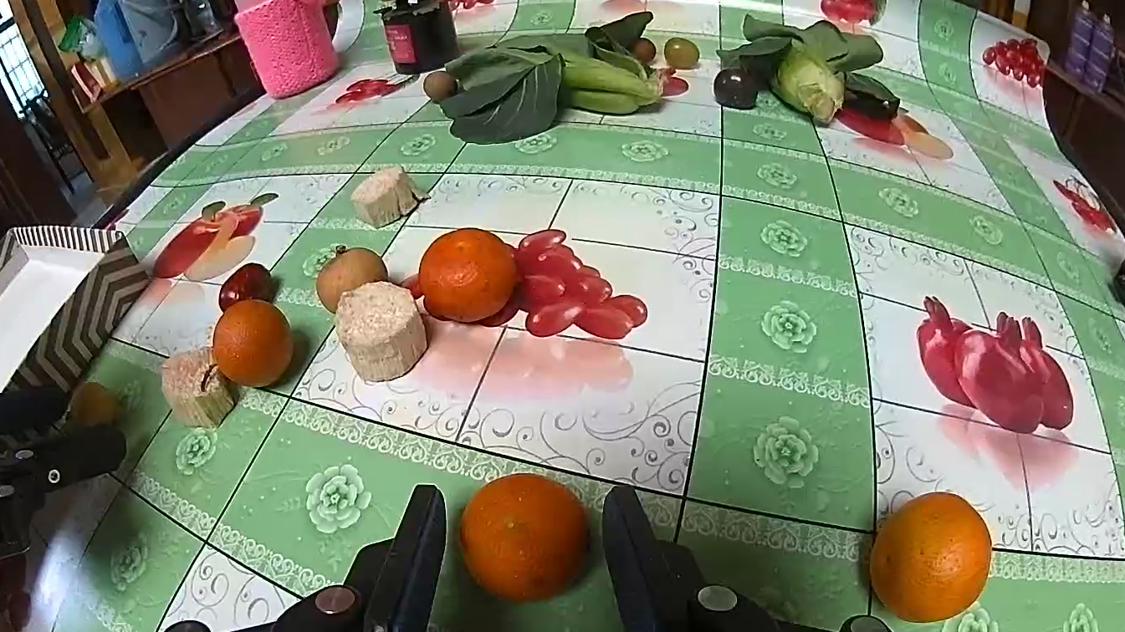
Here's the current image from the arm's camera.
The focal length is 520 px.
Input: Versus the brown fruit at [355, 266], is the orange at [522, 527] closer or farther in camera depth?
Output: closer
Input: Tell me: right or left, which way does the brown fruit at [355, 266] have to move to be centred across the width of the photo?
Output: right
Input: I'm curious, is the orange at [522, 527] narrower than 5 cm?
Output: yep
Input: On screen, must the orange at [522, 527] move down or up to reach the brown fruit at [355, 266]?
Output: up
